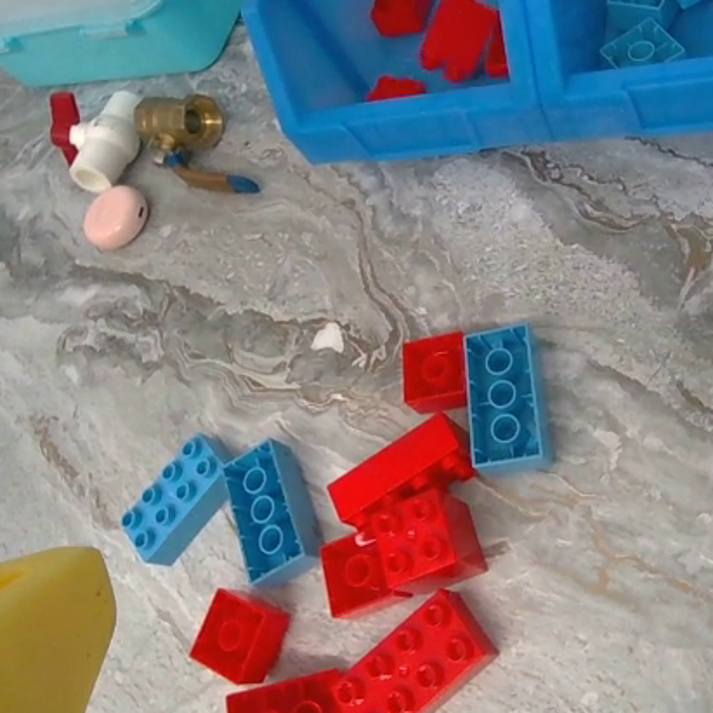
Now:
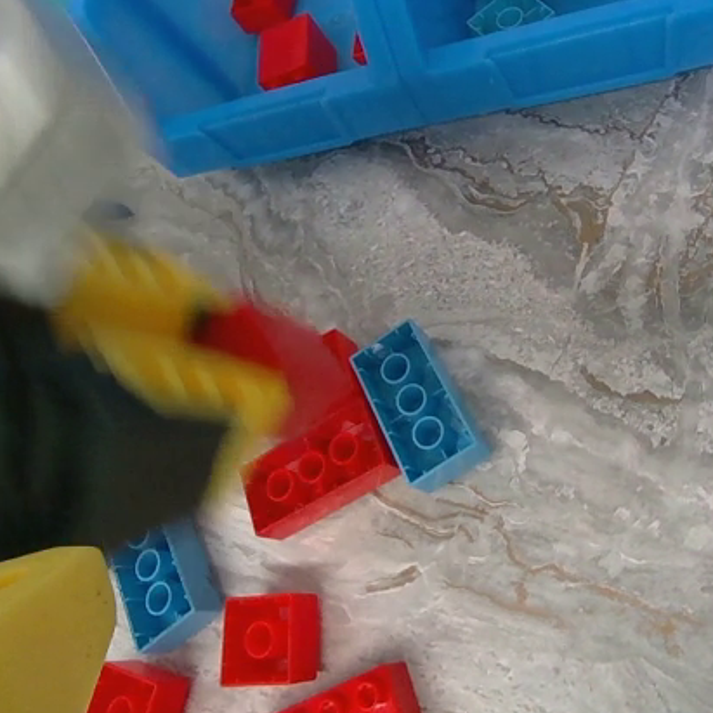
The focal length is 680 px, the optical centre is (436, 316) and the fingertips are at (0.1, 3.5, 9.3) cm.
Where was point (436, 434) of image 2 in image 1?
[512, 431]
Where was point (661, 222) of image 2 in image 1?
out of view
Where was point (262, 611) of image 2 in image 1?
[363, 546]
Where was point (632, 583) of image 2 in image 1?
[708, 581]
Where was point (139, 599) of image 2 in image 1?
[253, 538]
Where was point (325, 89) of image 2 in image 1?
[465, 101]
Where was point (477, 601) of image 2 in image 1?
[561, 579]
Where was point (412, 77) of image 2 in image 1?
[549, 99]
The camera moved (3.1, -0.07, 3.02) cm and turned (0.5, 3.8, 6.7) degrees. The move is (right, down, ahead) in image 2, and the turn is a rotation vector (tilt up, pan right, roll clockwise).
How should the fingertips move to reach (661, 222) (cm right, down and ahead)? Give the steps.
Match in image 1: out of view, so can't triangulate
Estimated depth ≈ 28.5 cm
Right of the camera = (x − centre x) × depth ÷ focal length = (661 − 436) × 28.5 ÷ 680 = 9.4 cm
Down from the camera = (y − centre y) × depth ÷ focal length = (222 − 316) × 28.5 ÷ 680 = -3.9 cm
Offset = (right, down, depth) − fingertips = (9.4, -3.9, 28.5) − (0.1, 3.5, 9.3) = (9.3, -7.4, 19.2) cm
Is that point where the fingertips would close? no
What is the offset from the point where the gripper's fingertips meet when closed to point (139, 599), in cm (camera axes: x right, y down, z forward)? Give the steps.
Match in image 1: (253, 538)
Lens distortion: small
Without the rotation = (253, 538) rotated by (-0.5, -3.8, -6.7) degrees = (232, 572)
Shift in x = 232 − 139 = 93 px
Pixels from centre = 232 − 436 = -204 px
Depth = (focal length × move right − pixels from centre × move ahead) ÷ shift = (680 × 3.1 − (-204) × 3.02) ÷ 93 = (2108 − (-616.08)) ÷ 93 = 2724.08 ÷ 93 = 29.3 cm
Right of the camera ≈ -13.0 cm
Down from the camera ≈ 12.4 cm
Offset = (right, down, depth) − fingertips = (-13.0, 12.4, 29.3) − (0.1, 3.5, 9.3) = (-13.1, 8.9, 20.0) cm
Is that point where the fingertips would close? no
